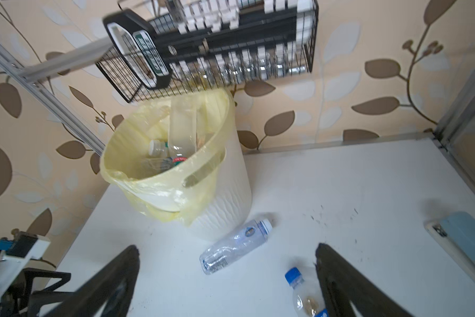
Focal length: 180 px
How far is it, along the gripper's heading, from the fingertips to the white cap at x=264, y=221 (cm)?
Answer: The white cap at x=264, y=221: 25.2 centimeters.
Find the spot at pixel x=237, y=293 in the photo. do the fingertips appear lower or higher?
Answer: The fingertips are higher in the photo.
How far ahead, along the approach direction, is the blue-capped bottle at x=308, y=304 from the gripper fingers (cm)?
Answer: Approx. 12.7 centimeters.
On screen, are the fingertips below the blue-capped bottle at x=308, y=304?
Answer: No.
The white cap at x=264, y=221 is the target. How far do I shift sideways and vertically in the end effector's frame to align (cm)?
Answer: It's 9.1 centimeters right and 23.4 centimeters down in the gripper's frame.
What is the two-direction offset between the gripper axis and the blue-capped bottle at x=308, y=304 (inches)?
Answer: You'd move 6.3 inches right and 12.1 inches down.
